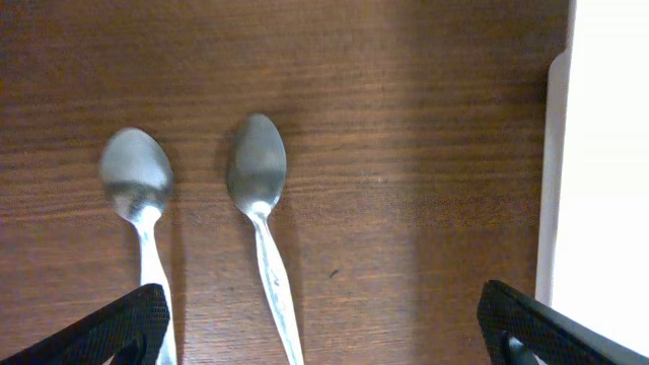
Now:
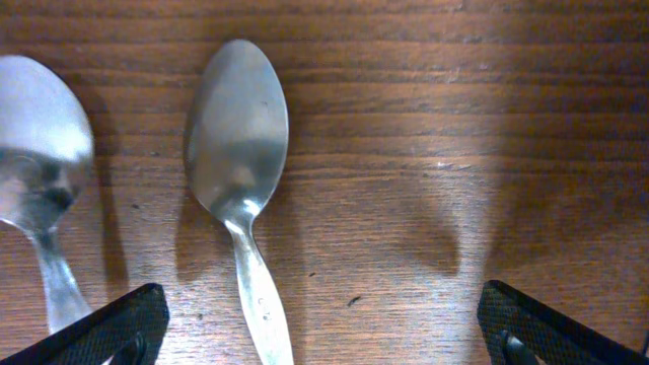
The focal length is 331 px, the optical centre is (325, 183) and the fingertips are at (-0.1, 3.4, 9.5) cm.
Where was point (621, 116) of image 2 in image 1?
[486, 145]
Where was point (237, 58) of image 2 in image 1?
[256, 125]
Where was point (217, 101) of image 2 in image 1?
[245, 149]
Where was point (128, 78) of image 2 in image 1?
[193, 137]
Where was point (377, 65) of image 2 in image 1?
[336, 124]
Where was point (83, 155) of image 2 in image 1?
[167, 183]
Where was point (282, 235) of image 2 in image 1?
[285, 229]
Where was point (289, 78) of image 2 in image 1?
[287, 133]
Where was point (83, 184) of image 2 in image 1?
[165, 200]
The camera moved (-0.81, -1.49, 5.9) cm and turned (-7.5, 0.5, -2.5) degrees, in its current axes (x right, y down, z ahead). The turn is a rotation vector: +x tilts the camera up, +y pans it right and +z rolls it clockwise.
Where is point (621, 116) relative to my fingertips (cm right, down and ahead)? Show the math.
Match in image 1: (486, 145)
Lens distortion: small
Without the rotation = (486, 145) rotated by (7.5, -0.5, 2.5) degrees = (489, 108)
Parallax in x = 489 − 621 = -132 px
Pixels from centre = 489 − 325 = 164 px
Depth = (focal length × move right − pixels from centre × move ahead) ÷ parallax = (331 × (-0.81) − 164 × 5.9) ÷ (-132) = (-268.11 − 967.6) ÷ (-132) = -1235.71 ÷ (-132) = 9.4 cm
Right of the camera = (x − centre x) × depth ÷ focal length = (621 − 325) × 9.4 ÷ 331 = 8.4 cm
Down from the camera = (y − centre y) × depth ÷ focal length = (116 − 183) × 9.4 ÷ 331 = -1.9 cm
From the fingertips = (right, down, depth) − fingertips = (8.4, -1.9, 9.4) − (-0.1, 3.4, 9.5) = (8.5, -5.3, -0.1) cm
Between the fingers? no
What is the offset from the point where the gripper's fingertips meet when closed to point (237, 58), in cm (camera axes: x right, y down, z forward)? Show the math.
Match in image 1: (256, 125)
Lens distortion: small
Without the rotation = (256, 125) rotated by (7.5, -0.5, 2.5) degrees = (254, 76)
Parallax in y = 76 − 58 = 18 px
Pixels from centre = 76 − 183 = -107 px
Depth = (focal length × move down − pixels from centre × move ahead) ÷ parallax = (331 × (-1.49) − (-107) × 5.9) ÷ 18 = (-493.19 − (-631.3)) ÷ 18 = 138.11 ÷ 18 = 7.7 cm
Right of the camera = (x − centre x) × depth ÷ focal length = (237 − 325) × 7.7 ÷ 331 = -2.0 cm
Down from the camera = (y − centre y) × depth ÷ focal length = (58 − 183) × 7.7 ÷ 331 = -2.9 cm
From the fingertips = (right, down, depth) − fingertips = (-2.0, -2.9, 7.7) − (-0.1, 3.4, 9.5) = (-1.9, -6.3, -1.8) cm
Between the fingers? no
